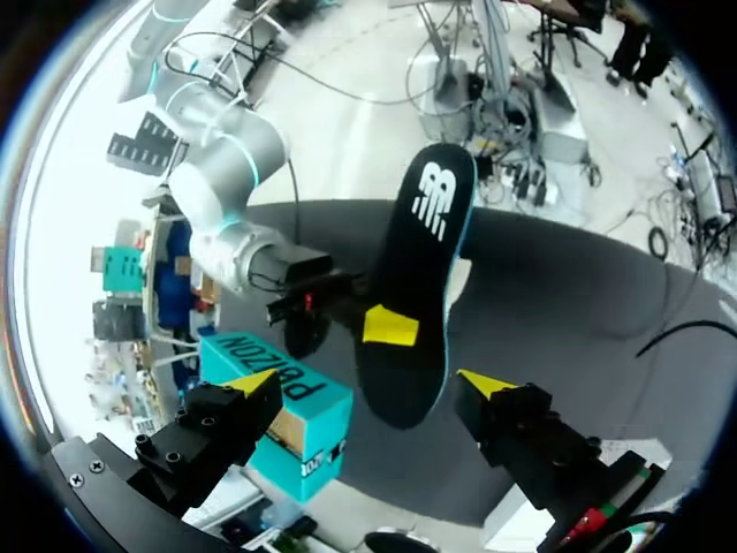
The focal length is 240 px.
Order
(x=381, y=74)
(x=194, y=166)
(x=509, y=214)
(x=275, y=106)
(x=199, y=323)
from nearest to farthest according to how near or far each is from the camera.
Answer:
1. (x=194, y=166)
2. (x=509, y=214)
3. (x=381, y=74)
4. (x=275, y=106)
5. (x=199, y=323)

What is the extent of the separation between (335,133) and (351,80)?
592mm

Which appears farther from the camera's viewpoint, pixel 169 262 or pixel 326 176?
pixel 169 262

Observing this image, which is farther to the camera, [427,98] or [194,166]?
[427,98]

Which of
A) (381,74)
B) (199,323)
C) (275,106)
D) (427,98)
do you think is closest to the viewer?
(427,98)

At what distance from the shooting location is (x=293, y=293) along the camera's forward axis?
0.20m

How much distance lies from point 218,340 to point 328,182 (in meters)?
1.25

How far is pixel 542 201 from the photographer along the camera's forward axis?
802 mm

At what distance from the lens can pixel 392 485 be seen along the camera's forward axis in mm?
429

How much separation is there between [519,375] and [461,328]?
138mm

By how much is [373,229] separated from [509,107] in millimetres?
954

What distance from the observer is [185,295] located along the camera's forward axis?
6.678 feet

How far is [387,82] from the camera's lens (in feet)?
4.30

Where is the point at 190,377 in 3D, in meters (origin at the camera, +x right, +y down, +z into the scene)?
(-2.072, 1.095, 2.100)

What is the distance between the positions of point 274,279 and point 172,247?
8.548 ft

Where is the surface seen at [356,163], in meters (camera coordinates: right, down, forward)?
(-0.081, -0.742, 1.381)

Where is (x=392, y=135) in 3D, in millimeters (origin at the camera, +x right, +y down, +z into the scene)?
(136, -883, 1265)

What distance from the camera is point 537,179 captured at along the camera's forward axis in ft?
2.64

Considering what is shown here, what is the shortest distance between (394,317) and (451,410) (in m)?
0.32

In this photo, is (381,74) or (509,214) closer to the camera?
(509,214)

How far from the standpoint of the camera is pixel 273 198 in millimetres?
1755

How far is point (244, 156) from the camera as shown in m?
0.25

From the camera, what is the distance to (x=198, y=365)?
88.30 inches
